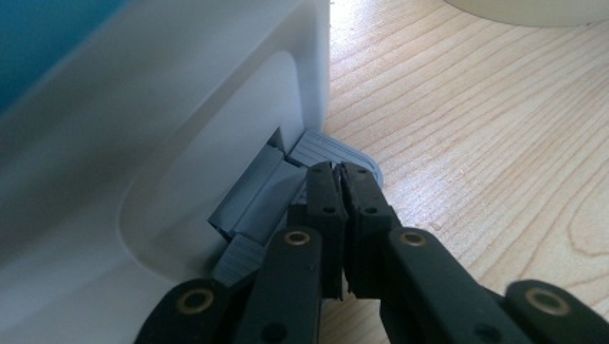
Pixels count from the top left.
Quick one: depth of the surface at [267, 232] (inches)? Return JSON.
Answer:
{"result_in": 3.9}
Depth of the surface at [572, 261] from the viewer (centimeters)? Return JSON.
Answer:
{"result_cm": 11.5}
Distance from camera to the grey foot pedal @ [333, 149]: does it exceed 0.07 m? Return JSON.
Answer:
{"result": true}
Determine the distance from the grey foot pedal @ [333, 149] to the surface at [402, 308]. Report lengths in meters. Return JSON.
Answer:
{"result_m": 0.072}
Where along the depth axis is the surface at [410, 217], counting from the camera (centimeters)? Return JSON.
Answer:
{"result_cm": 12.8}
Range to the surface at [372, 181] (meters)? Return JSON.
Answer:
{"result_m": 0.092}
